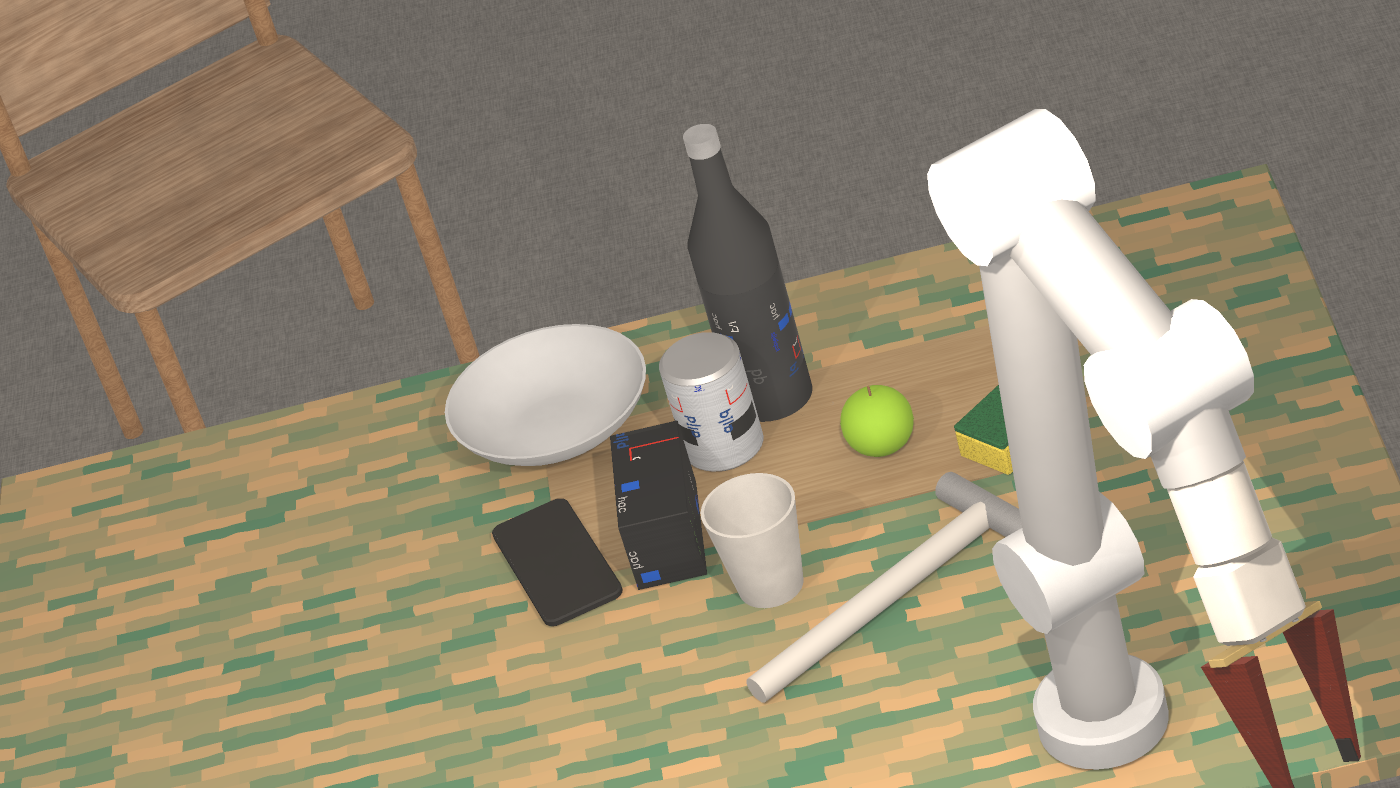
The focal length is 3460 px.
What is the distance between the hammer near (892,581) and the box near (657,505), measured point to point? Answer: 0.22 meters
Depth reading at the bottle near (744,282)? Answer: 3.09 meters
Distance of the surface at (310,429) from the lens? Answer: 3.34 meters
